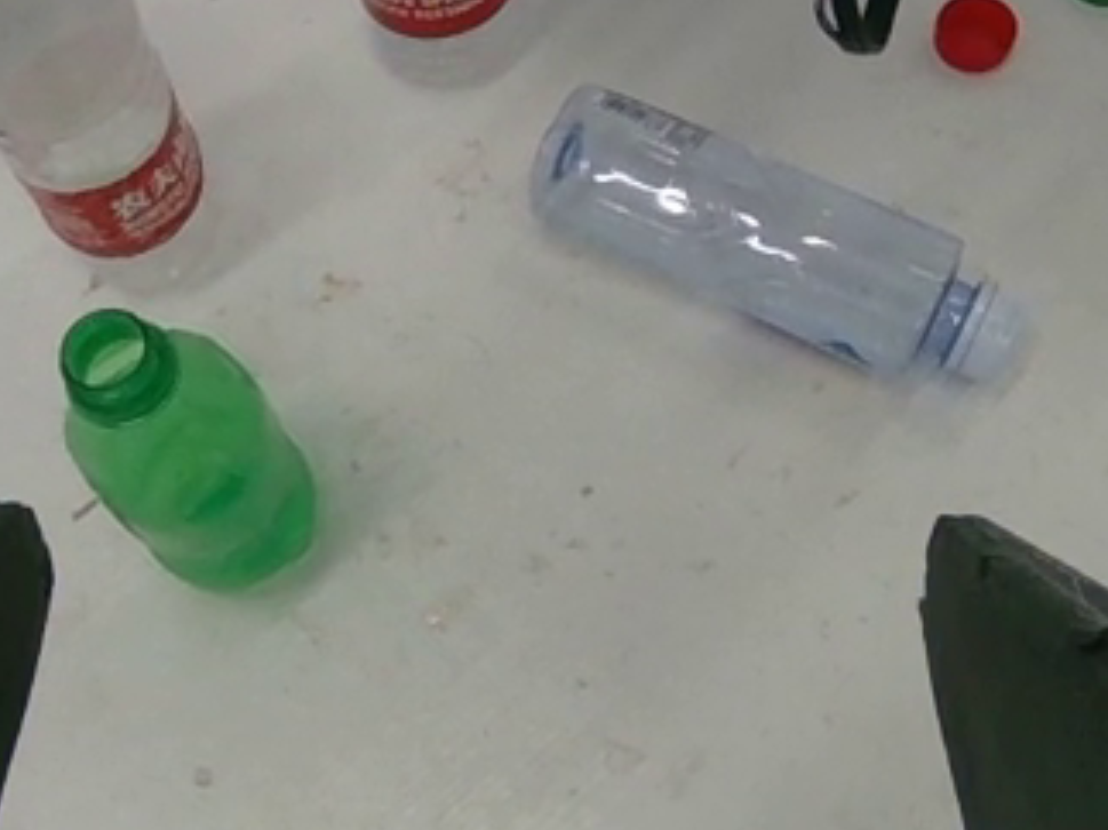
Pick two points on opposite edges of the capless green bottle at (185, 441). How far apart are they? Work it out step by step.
True span: about 5.6 cm
Endpoints: (100, 499), (260, 392)
Apparent span = sqrt((260 - 100)^2 + (499 - 392)^2) = 192 px
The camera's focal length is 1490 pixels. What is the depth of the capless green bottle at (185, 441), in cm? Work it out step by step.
Depth = focal length * true span / apparent span = 1490 * 5.6 / 192 = 43.5 cm
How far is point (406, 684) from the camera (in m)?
0.52
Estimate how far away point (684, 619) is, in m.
0.52
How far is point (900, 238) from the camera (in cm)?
52.3
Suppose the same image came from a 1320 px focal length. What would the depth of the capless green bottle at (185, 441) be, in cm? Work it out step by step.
Depth = focal length * true span / apparent span = 1320 * 5.6 / 192 = 38.5 cm
